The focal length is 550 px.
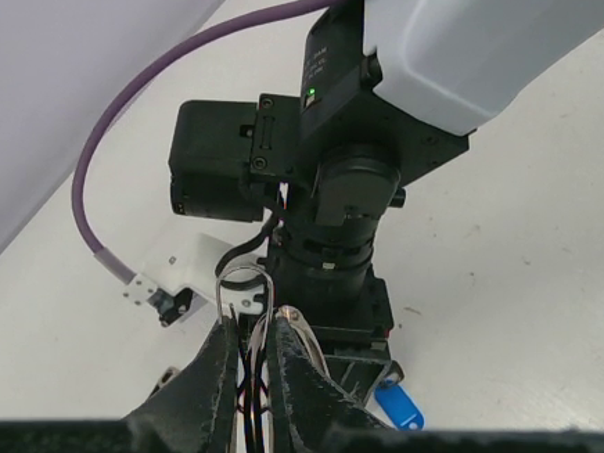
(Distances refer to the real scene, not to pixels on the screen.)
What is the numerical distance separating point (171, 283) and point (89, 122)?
0.448 m

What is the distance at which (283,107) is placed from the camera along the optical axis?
280 mm

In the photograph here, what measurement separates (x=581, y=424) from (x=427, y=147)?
27.2cm

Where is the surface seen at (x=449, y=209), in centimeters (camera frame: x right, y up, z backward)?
(12.9, 1.4, -49.1)

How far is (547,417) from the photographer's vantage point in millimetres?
393

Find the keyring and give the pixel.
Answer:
(241, 279)

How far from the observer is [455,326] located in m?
0.443

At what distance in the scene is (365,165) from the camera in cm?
22.4

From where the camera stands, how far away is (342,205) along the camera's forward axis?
0.804ft

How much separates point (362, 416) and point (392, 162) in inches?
6.46

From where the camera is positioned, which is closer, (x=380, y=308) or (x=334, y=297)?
(x=334, y=297)

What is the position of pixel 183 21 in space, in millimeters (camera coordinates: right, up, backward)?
(-161, 277, -740)

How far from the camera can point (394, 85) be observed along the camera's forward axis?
20.1cm

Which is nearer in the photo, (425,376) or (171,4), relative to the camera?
(425,376)

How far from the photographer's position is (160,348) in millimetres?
531

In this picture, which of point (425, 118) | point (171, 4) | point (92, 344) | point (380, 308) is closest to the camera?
point (425, 118)

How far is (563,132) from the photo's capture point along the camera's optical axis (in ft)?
1.596
